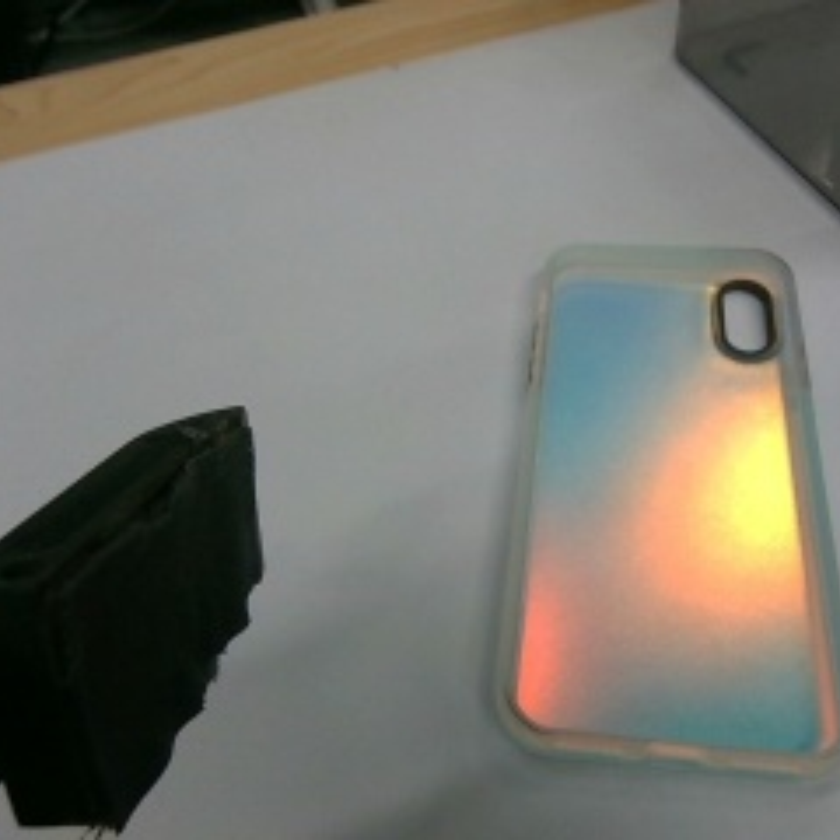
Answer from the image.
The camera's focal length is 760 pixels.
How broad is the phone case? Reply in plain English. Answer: From the image, the width of the phone case is estimated at 3.0 in.
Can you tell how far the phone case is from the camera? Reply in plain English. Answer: Seen from the camera, the phone case lies at a depth of 7.3 in.
